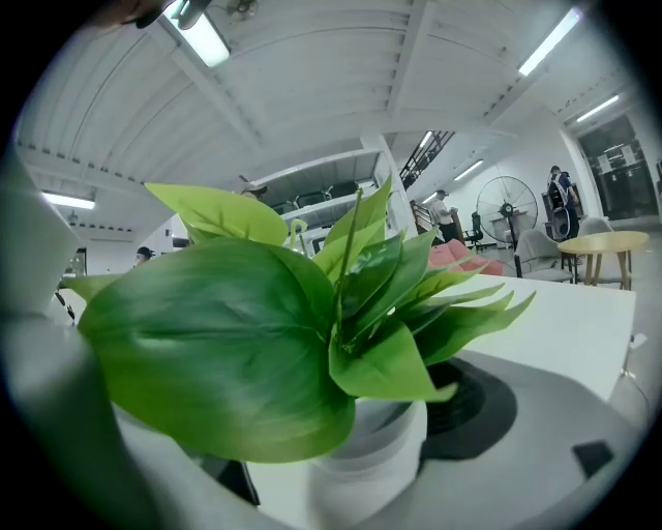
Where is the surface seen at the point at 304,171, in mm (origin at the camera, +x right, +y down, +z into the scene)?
(-305, -898, 1382)

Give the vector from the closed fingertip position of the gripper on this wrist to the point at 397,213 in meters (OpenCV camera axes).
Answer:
(0.704, -0.618, 1.559)

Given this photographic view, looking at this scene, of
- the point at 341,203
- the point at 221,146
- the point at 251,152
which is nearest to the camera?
the point at 341,203

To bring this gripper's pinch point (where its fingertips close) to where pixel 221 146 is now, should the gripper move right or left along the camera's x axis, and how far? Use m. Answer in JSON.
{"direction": "left", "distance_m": 1.586}

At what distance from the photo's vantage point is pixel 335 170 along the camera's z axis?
149.5 cm

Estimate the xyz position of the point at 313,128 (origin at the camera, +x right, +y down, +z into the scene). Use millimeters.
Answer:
(-312, -1906, 1805)

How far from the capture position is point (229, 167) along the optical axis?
1.957m

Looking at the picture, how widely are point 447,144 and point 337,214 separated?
3.753 meters

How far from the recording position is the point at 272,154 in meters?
2.025

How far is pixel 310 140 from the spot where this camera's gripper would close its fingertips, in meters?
2.666

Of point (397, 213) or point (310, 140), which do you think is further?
point (310, 140)

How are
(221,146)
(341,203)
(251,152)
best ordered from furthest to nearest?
(251,152), (221,146), (341,203)

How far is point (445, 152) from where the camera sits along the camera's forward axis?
3058 mm

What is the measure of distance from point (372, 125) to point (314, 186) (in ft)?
4.591

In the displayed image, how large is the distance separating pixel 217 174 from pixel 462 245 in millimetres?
3685

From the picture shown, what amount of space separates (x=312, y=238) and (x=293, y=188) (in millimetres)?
698

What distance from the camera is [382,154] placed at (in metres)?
1.345

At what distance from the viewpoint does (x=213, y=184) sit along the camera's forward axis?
2131 millimetres

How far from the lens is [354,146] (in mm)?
2161

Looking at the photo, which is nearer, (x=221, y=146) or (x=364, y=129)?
(x=221, y=146)

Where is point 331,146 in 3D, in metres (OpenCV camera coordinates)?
(-0.070, -1.825, 2.111)

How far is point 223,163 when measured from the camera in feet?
6.080

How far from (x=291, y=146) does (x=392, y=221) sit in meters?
1.841

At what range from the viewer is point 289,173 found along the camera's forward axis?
133.9cm

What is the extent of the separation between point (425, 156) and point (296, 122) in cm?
452.8
